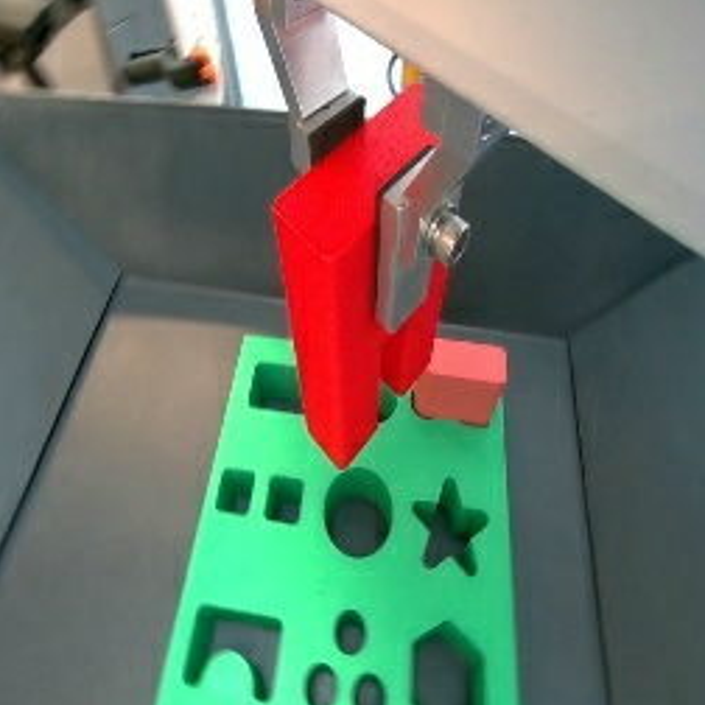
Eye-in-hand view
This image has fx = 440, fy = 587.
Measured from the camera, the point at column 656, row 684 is 299 millimeters away.
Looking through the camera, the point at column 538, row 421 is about 414 millimeters away.
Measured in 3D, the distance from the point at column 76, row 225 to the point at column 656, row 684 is 597 millimeters.
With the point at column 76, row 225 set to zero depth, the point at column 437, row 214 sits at -344 millimeters.
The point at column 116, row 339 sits 456 millimeters from the camera.
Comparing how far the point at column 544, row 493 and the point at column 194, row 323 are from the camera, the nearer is the point at column 544, row 493.
